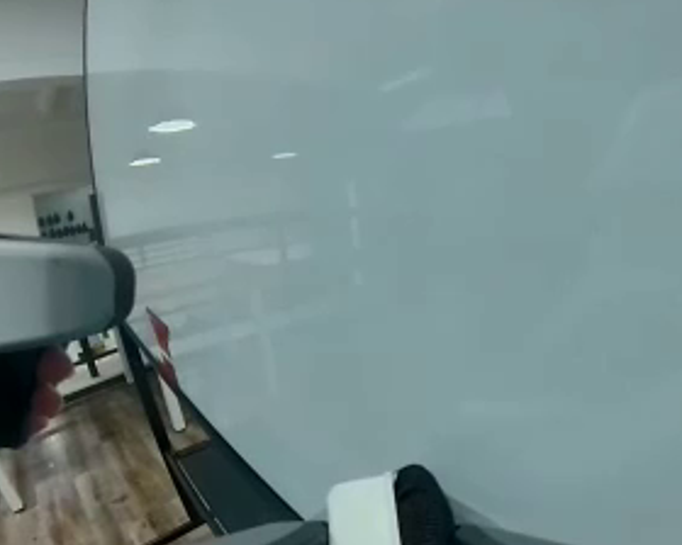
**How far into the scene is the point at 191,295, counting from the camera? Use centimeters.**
30.9

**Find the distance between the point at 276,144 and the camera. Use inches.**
6.5

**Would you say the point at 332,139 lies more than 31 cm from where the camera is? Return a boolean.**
False

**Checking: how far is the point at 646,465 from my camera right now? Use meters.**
0.061

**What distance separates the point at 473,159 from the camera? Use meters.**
0.091

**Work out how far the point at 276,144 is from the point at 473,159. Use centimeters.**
10.0

